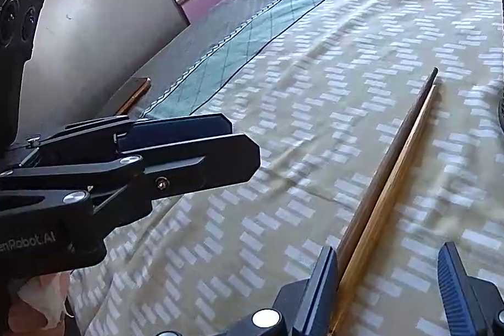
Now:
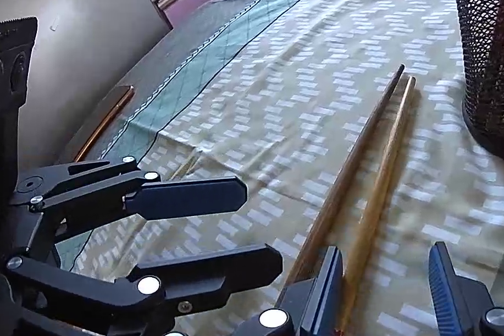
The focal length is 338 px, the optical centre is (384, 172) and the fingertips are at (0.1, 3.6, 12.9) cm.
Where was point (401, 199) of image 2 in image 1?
[440, 203]
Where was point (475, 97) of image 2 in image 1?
out of view
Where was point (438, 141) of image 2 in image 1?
[476, 146]
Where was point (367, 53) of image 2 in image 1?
[399, 55]
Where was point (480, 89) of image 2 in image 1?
out of view
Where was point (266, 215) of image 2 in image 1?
[296, 215]
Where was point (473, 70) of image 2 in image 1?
out of view
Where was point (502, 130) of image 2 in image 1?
out of view
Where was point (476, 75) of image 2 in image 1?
out of view
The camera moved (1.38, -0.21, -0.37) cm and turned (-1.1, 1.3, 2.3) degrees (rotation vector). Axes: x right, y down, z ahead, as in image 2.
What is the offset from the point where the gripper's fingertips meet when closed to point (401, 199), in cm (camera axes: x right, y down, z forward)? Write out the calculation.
Same point in image 1: (440, 203)
Lens distortion: small
With the camera's turn undone = (440, 203) rotated by (1.1, -1.3, -2.3) degrees = (433, 194)
Shift in x = 433 - 401 = 32 px
Pixels from centre = 433 - 384 = 49 px
Depth = (focal length * move right - pixels from centre * move ahead) / shift = (338 * 1.38 - 49 * (-0.37)) / 32 = (466.44 - (-18.13)) / 32 = 484.57 / 32 = 15.1 cm
Right of the camera = (x - centre x) * depth / focal length = (401 - 384) * 15.1 / 338 = 0.8 cm
Down from the camera = (y - centre y) * depth / focal length = (199 - 172) * 15.1 / 338 = 1.2 cm
From the fingertips = (right, down, depth) - fingertips = (0.8, 1.2, 15.1) - (0.1, 3.6, 12.9) = (0.7, -2.4, 2.2) cm
Between the fingers? no
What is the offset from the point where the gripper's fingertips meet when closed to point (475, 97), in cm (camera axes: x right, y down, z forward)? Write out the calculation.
Same point in image 1: out of view, so can't triangulate
Depth ≈ 14.6 cm
Right of the camera ≈ 4.1 cm
Down from the camera ≈ -3.4 cm
From the fingertips = (right, down, depth) - fingertips = (4.1, -3.4, 14.6) - (0.1, 3.6, 12.9) = (4.0, -7.0, 1.7) cm
Between the fingers? no
